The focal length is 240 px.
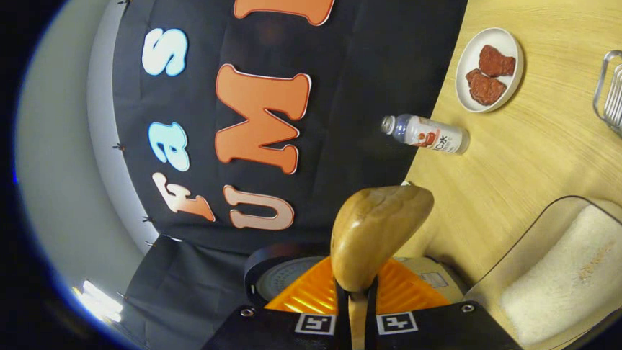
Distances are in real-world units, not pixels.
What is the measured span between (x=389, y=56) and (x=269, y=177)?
23.17 inches

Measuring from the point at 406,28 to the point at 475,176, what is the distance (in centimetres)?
44.6

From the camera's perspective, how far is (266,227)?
941 millimetres

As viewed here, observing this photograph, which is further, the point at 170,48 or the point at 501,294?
the point at 170,48

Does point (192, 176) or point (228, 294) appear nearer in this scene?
point (192, 176)

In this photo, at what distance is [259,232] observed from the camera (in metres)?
0.957

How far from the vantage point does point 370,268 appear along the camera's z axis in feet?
0.301

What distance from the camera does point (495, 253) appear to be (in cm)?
25.6

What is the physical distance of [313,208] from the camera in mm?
893

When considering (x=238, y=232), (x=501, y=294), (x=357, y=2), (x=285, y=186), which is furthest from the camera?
(x=238, y=232)

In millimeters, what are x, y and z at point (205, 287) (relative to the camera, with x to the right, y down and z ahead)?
(-598, 700, 1022)

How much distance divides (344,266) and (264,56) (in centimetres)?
61.6

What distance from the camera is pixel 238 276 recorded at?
1.008 meters

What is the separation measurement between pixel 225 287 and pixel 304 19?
1320mm

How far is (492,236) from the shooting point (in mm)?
274

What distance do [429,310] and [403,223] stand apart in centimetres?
4.3

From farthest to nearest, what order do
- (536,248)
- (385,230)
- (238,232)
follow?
1. (238,232)
2. (536,248)
3. (385,230)

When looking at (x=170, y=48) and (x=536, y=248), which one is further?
(x=170, y=48)

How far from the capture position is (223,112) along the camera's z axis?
661 mm

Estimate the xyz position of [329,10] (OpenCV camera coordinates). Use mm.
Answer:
(23, -459, 437)

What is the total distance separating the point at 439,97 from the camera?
526 mm

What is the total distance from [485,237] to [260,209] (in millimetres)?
781

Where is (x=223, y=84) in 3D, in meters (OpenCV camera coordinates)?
(-0.272, -0.287, 0.601)
